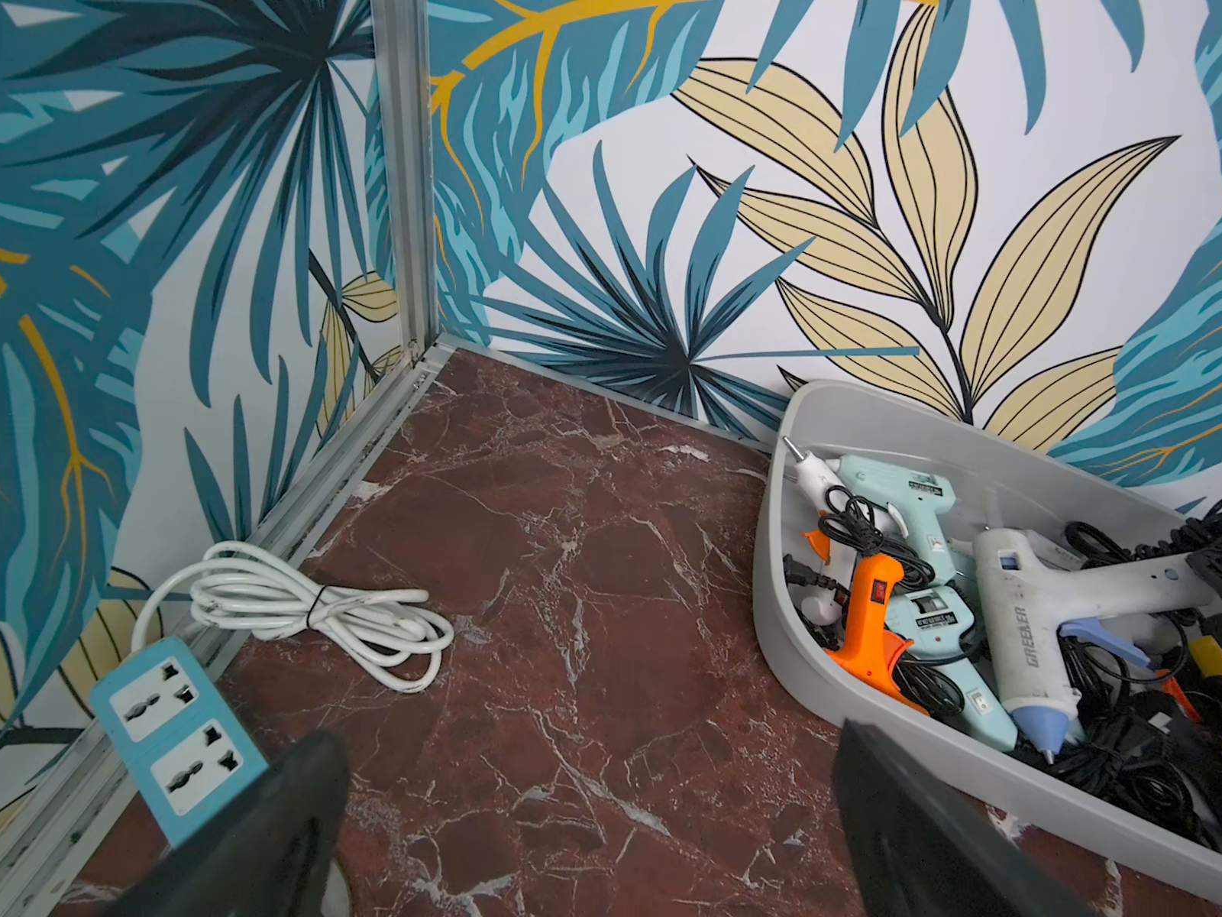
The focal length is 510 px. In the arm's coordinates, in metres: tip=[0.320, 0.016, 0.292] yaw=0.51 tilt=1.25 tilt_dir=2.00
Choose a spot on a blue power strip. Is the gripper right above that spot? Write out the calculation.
Blue power strip: at (191, 756)
Spot straight below the gripper: (471, 905)
Error right in the image: about -0.165 m
Error up in the image: about 0.056 m
Image right, in the arm's axes = (cos(yaw), sin(yaw)) = (cos(0.51), sin(0.51)) = (0.873, 0.488)
Image up, in the arm's axes = (-sin(yaw), cos(yaw)) = (-0.488, 0.873)
Move = error right * image right + error up * image up = -0.165 * (0.873, 0.488) + 0.056 * (-0.488, 0.873) = (-0.171, -0.032) m
Goal = tip + move = (0.320, 0.016) + (-0.171, -0.032) = (0.149, -0.016) m
Distance to move = sqrt((-0.171)^2 + (-0.032)^2) = 0.174 m
Lined up (within 0.02 m)? 0.174 >= 0.02, so no
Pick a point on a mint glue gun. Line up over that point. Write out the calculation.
Mint glue gun: at (929, 616)
Spot straight below the gripper: (471, 905)
Error right in the image: about 0.325 m
Error up in the image: about 0.164 m
Image right, in the arm's axes = (cos(yaw), sin(yaw)) = (cos(0.51), sin(0.51)) = (0.873, 0.488)
Image up, in the arm's axes = (-sin(yaw), cos(yaw)) = (-0.488, 0.873)
Move = error right * image right + error up * image up = 0.325 * (0.873, 0.488) + 0.164 * (-0.488, 0.873) = (0.204, 0.302) m
Goal = tip + move = (0.320, 0.016) + (0.204, 0.302) = (0.524, 0.318) m
Distance to move = sqrt(0.204^2 + 0.302^2) = 0.364 m
Lined up before the move (within 0.02 m)? 0.364 >= 0.02, so no
